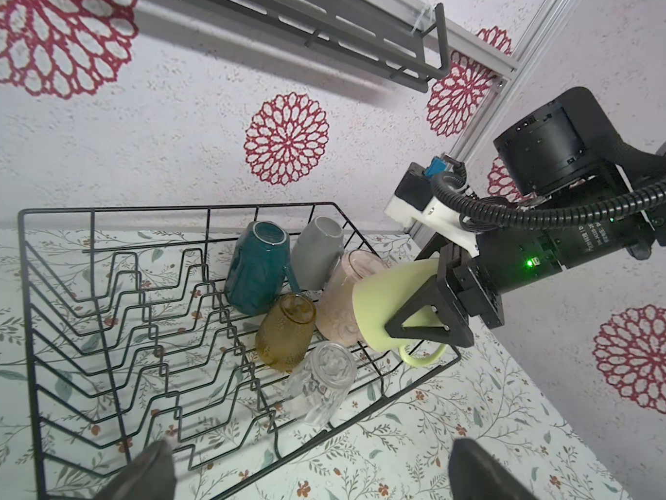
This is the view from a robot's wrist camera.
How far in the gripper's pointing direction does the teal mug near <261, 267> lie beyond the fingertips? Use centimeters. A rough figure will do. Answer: 32 cm
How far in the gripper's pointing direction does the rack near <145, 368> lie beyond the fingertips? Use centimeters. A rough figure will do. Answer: 23 cm
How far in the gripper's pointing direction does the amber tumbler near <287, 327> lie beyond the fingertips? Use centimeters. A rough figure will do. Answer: 27 cm
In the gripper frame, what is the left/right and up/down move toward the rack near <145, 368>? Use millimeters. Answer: 208 mm to the left, 182 mm down
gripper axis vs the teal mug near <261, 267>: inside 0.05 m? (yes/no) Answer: no
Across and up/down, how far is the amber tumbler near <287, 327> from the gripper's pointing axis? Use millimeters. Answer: 43 mm to the left, 152 mm down
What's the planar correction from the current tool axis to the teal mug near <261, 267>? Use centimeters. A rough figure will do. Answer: 8 cm to the left, 10 cm down
